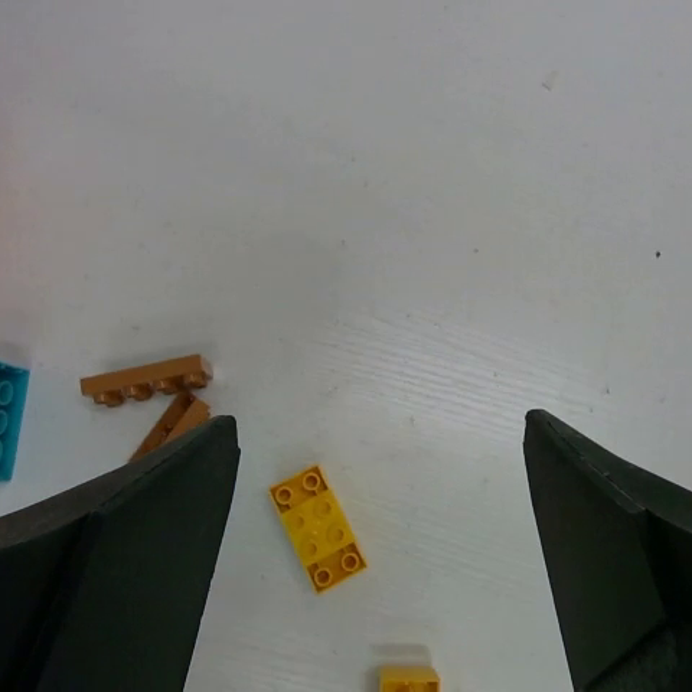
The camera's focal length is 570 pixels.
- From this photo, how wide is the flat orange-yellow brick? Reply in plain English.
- About 3.2 cm across.
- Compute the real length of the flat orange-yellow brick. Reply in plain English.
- Somewhere around 6.1 cm.
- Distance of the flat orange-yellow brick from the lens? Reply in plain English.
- It's about 30.8 cm away.
